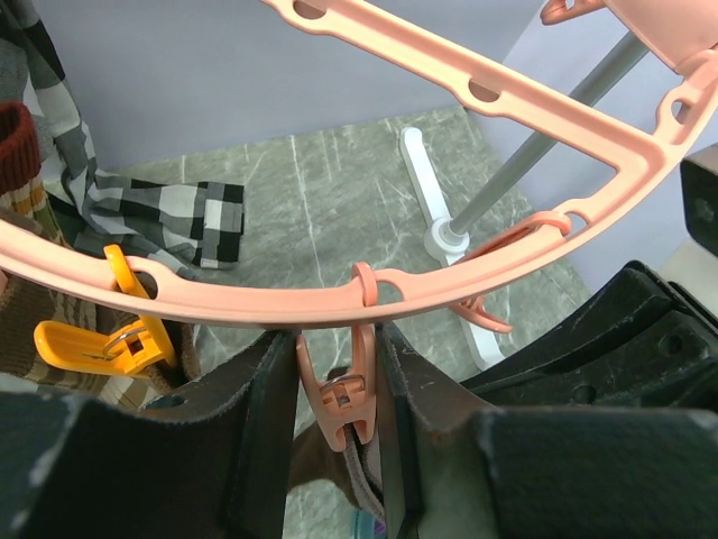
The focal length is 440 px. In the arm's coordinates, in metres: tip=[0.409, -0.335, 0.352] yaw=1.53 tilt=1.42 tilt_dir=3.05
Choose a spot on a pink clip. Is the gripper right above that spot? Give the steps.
Pink clip: pixel (343, 410)
Where the gripper would land: (340, 324)
Error right in the picture: about 0.005 m
Error up in the picture: about -0.027 m
Picture right, in the arm's axes = (cos(yaw), sin(yaw)) = (cos(1.53), sin(1.53)) = (0.041, 0.999)
Picture up, in the arm's axes = (-sin(yaw), cos(yaw)) = (-0.999, 0.041)
Move = error right * picture right + error up * picture up = 0.005 * (0.041, 0.999) + (-0.027) * (-0.999, 0.041) = (0.027, 0.004) m
New position = tip + move = (0.409, -0.335) + (0.027, 0.004) = (0.436, -0.331) m
Length of the move = sqrt(0.027^2 + 0.004^2) = 0.027 m
Lined up (within 0.02 m)? 0.027 >= 0.02, so no
